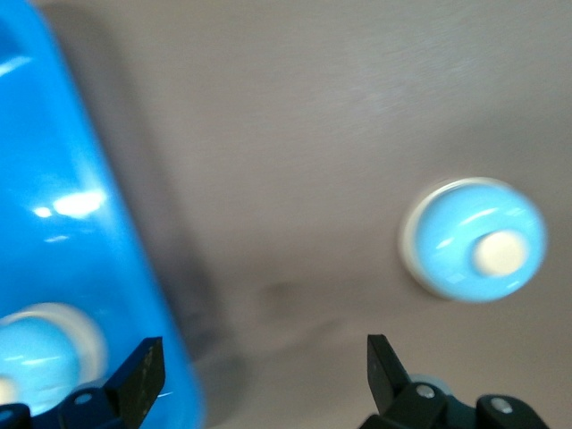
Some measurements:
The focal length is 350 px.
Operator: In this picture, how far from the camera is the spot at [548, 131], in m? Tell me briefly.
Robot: Depth: 0.183 m.
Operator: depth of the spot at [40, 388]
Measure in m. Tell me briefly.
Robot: Around 0.177 m.
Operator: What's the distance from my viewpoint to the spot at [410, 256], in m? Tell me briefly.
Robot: 0.187 m or so.
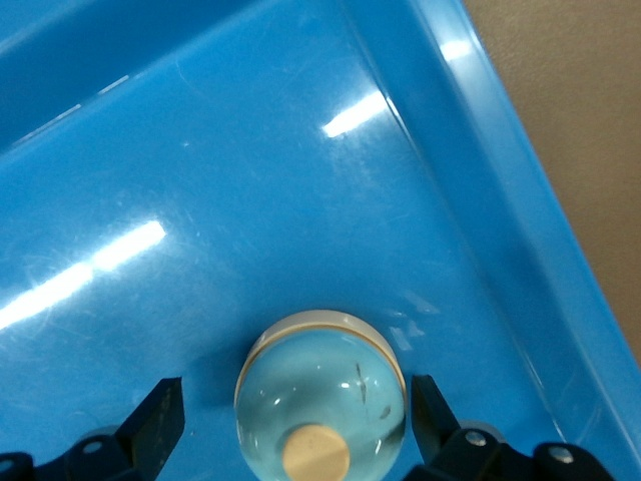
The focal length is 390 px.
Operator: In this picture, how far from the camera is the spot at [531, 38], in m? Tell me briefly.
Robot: Depth: 0.140 m.
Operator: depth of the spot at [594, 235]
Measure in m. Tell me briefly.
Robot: Around 0.148 m.
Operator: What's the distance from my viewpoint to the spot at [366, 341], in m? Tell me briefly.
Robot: 0.135 m or so.
